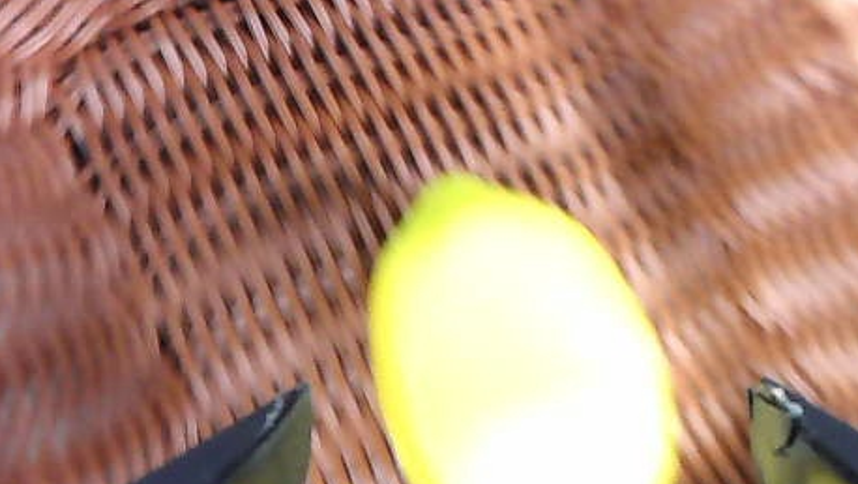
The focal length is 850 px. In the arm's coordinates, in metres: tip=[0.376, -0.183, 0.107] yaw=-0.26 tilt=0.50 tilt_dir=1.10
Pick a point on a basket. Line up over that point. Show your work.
Basket: at (295, 70)
Where the gripper would land: (521, 424)
Offset right in the picture ≈ -0.050 m
Offset up in the picture ≈ 0.083 m
Picture right, in the arm's axes = (cos(yaw), sin(yaw)) = (cos(-0.26), sin(-0.26)) = (0.966, -0.257)
Picture up, in the arm's axes = (-sin(yaw), cos(yaw)) = (0.257, 0.966)
Move = offset right × picture right + offset up × picture up = -0.050 × (0.966, -0.257) + 0.083 × (0.257, 0.966) = (-0.027, 0.093) m
Goal = tip + move = (0.376, -0.183) + (-0.027, 0.093) = (0.349, -0.090) m
Length of the move = √((-0.027)² + 0.093²) = 0.097 m
Lined up already (within 0.02 m)? 0.097 ≥ 0.02, so no
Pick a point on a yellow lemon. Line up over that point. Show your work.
Yellow lemon: at (527, 391)
Where the gripper would land: (521, 424)
Offset right in the picture ≈ 0.001 m
Offset up in the picture ≈ 0.007 m
Picture right, in the arm's axes = (cos(yaw), sin(yaw)) = (cos(-0.26), sin(-0.26)) = (0.966, -0.257)
Picture up, in the arm's axes = (-sin(yaw), cos(yaw)) = (0.257, 0.966)
Move = offset right × picture right + offset up × picture up = 0.001 × (0.966, -0.257) + 0.007 × (0.257, 0.966) = (0.003, 0.007) m
Goal = tip + move = (0.376, -0.183) + (0.003, 0.007) = (0.379, -0.176) m
Length of the move = √(0.003² + 0.007²) = 0.008 m
Lined up already (within 0.02 m)? 0.008 < 0.02, so yes
